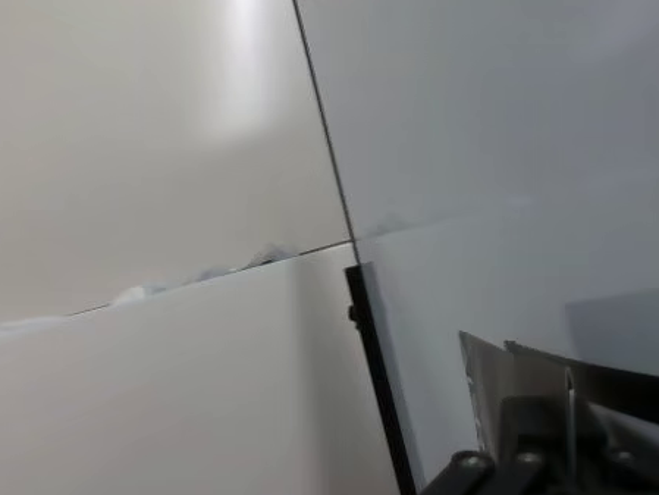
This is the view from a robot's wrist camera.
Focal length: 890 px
| sensor-to-surface at 383,47 distance (inches) | 22 |
| measured distance the surface at 209,0 to the surface at 383,47 (inches) | 32 |
| lens-to-surface at 281,8 distance (inches) | 51 |
